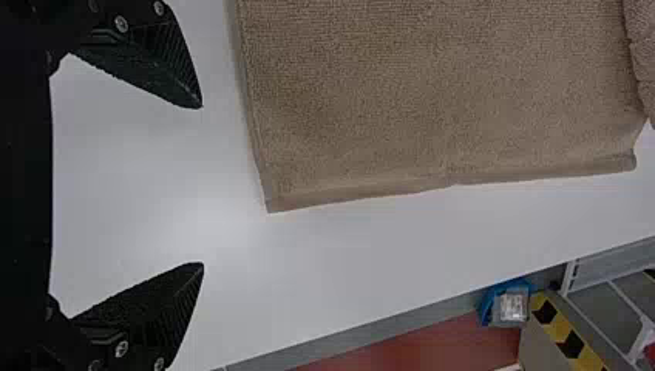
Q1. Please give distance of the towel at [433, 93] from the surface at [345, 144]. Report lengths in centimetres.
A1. ~7.2 cm

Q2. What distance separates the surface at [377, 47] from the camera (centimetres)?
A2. ~21.4 cm

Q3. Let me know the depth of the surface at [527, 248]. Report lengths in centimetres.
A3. ~36.0 cm

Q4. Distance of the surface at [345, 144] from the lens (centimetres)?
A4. ~24.8 cm

